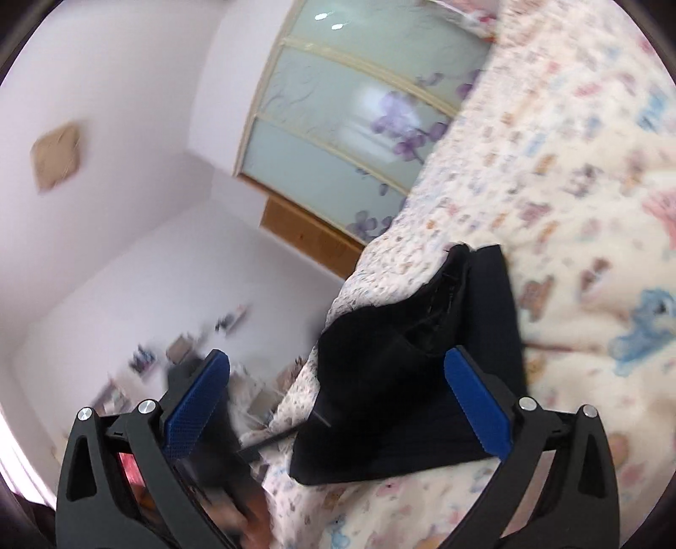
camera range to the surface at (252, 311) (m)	2.94
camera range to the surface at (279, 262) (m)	3.62
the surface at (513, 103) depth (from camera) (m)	0.35
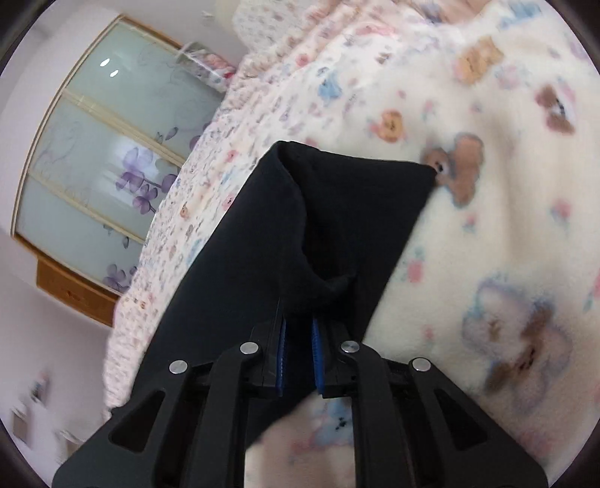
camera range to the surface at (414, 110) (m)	0.10
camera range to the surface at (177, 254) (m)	0.38
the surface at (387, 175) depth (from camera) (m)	0.11
